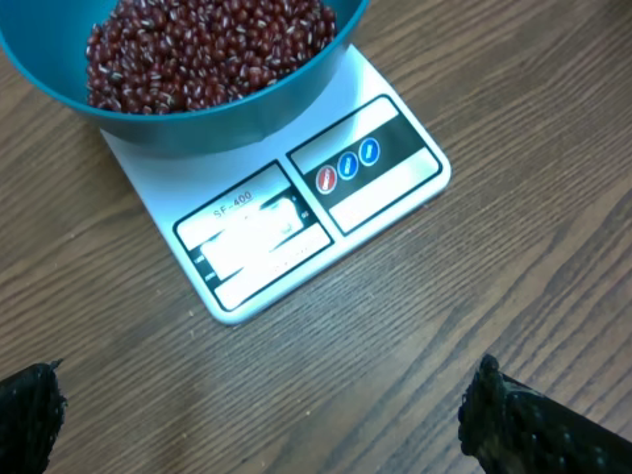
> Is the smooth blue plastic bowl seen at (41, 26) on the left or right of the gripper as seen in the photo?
Left.
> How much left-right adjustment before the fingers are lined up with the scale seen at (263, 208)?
Left: 3 mm.
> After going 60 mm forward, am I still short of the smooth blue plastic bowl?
Yes.
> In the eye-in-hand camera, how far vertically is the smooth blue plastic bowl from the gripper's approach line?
Up: 74 mm.
